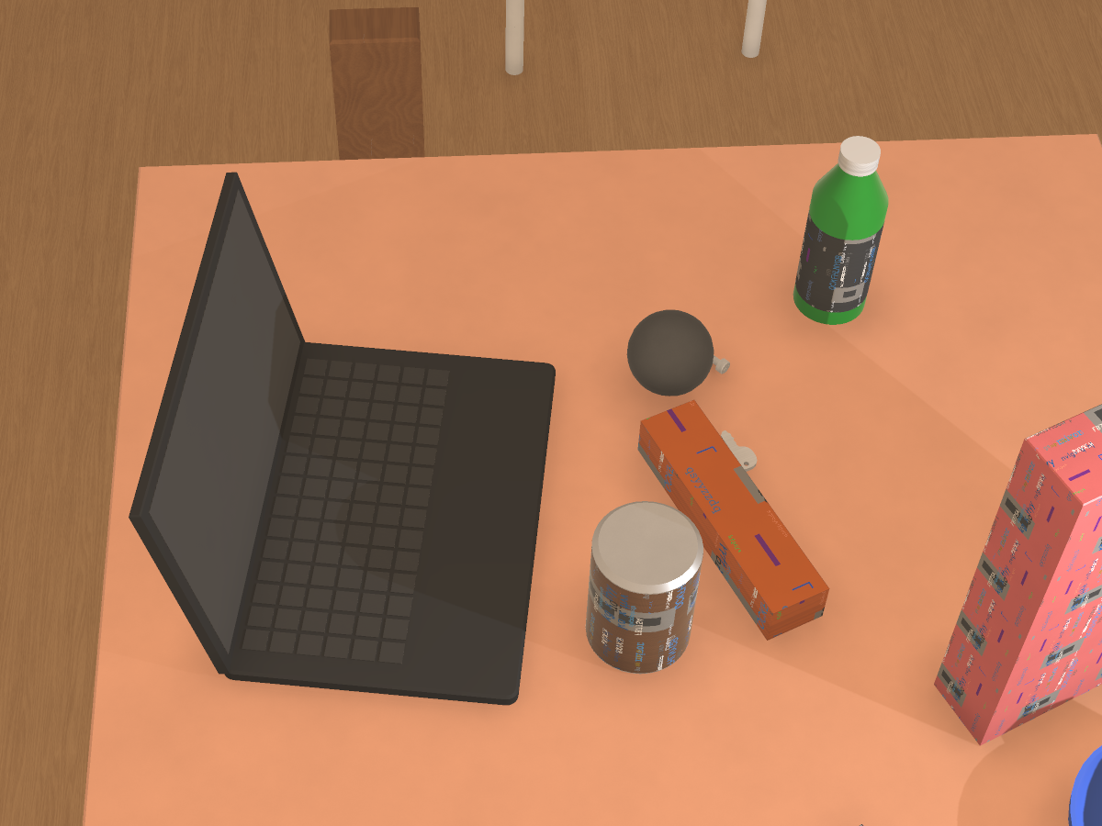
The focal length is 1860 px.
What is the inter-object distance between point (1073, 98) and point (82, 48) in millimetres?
1562

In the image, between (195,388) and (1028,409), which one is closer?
(195,388)

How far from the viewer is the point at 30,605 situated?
7.547 feet

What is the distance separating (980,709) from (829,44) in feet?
6.314

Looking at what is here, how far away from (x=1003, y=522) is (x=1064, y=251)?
1.629 ft

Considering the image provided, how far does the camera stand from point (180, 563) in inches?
46.97

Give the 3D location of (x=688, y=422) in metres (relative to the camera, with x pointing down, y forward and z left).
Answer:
(0.007, 1.387, -0.102)

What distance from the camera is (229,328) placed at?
1.294 meters

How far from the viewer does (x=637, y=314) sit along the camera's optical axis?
4.928ft

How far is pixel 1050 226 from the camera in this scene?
157.6 centimetres

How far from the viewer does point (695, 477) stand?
1355mm

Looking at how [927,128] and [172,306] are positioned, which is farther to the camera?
[927,128]

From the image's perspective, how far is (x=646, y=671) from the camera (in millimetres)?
1288

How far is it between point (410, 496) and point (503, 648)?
0.146 metres

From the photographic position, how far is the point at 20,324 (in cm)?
258.3

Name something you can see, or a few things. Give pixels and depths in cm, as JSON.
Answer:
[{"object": "bottle", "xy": [842, 236], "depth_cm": 142.1}, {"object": "ball", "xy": [670, 352], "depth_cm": 140.0}]

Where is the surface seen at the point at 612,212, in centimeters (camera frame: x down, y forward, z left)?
(-16.9, 157.2, -5.2)

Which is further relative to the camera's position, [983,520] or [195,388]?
[983,520]
